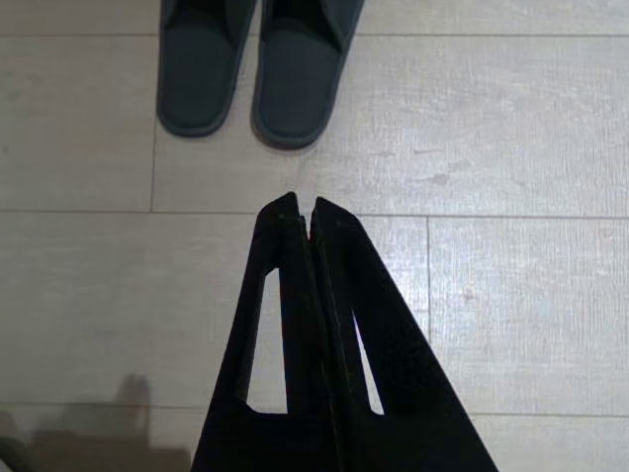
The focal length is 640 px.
Query: How far back from the lens is the spot at 296,49?
Result: Approximately 0.660m.
Query: Depth reading at the spot at 606,255?
Result: The spot at 606,255 sits about 0.659m away.
Query: What's the z-distance of the spot at 196,29 from the camera?
Result: Maybe 0.659m.
Query: What's the length of the vector from the spot at 451,32 to the spot at 508,218?
Result: My estimate is 0.205m.
Query: Along the viewing direction, how far away is the spot at 451,32?
Result: It's about 0.689m away.
Query: Please compute the straight-line distance between the spot at 196,29 and the spot at 606,255.
Result: About 0.474m apart.
Query: Work out how far the spot at 377,91 is from the camera's viewpoint.
Result: Roughly 0.676m from the viewpoint.
Query: Along the viewing direction, how far away is the spot at 88,145?
Result: Depth: 0.654m.
